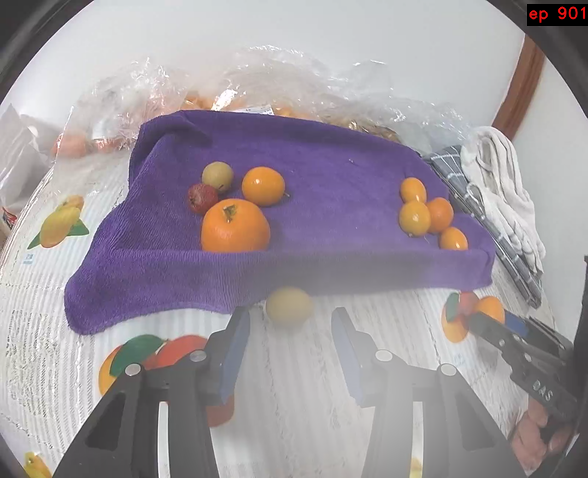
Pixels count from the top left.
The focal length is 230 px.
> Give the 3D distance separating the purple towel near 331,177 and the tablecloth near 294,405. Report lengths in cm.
approx. 21.1 cm
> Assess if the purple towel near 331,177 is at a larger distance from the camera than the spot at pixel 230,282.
yes
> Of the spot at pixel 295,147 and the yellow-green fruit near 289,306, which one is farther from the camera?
the spot at pixel 295,147
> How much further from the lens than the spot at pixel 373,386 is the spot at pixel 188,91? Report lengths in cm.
approx. 14.8 cm
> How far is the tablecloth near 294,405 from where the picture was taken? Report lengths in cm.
approx. 10.1 cm
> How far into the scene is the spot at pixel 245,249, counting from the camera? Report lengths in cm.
approx. 11.7 cm
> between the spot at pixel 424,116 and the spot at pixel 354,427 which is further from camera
the spot at pixel 424,116
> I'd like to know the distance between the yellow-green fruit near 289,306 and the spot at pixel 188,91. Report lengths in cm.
approx. 28.9 cm
